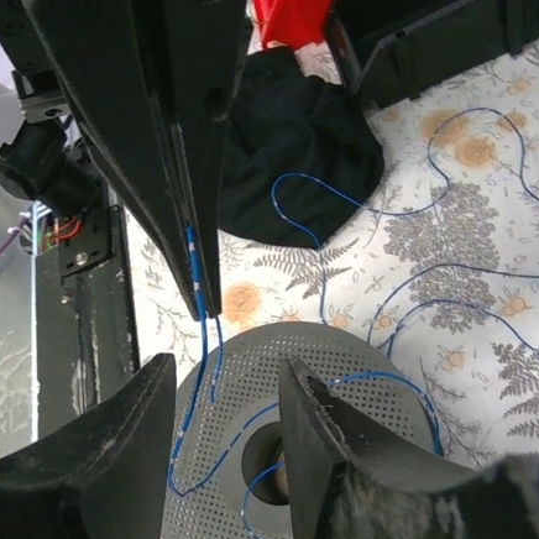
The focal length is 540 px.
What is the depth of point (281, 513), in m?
0.345
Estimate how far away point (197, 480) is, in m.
0.378
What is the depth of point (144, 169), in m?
0.151
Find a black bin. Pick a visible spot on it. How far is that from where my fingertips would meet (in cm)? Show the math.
Where the fingertips would meet: pixel (227, 367), depth ≈ 14.9 cm
Black bin: pixel (404, 42), depth ≈ 43.8 cm
Forward = object depth − fingertip depth = 43.8 − 14.9 = 28.9 cm
Right of the fingertips ≈ 14.5 cm
Down from the fingertips ≈ -23.2 cm
Distance = √(forward² + right² + down²) = √(28.9² + 14.5² + (-23.2)²) = 39.8 cm
